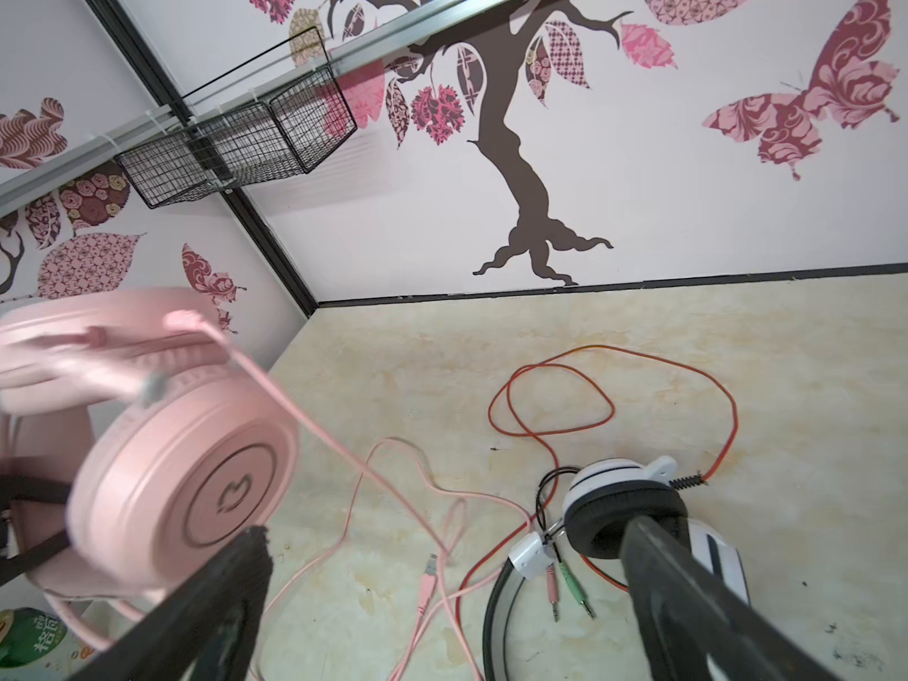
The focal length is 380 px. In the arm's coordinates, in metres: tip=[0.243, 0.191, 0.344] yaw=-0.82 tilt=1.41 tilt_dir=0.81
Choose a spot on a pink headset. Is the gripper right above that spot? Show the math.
Pink headset: at (70, 339)
Going straight down, the gripper lands: below the image
Offset right in the image ≈ -0.161 m
Offset up in the image ≈ 0.090 m
Image right, in the arm's axes = (cos(yaw), sin(yaw)) = (cos(-0.82), sin(-0.82)) = (0.682, -0.731)
Image up, in the arm's axes = (-sin(yaw), cos(yaw)) = (0.731, 0.682)
Move = offset right × image right + offset up × image up = -0.161 × (0.682, -0.731) + 0.090 × (0.731, 0.682) = (-0.044, 0.179) m
New position = tip + move = (0.243, 0.191) + (-0.044, 0.179) = (0.199, 0.370) m
Length of the move = √((-0.044)² + 0.179²) = 0.184 m
Lined up (within 0.02 m)? 0.184 ≥ 0.02, so no
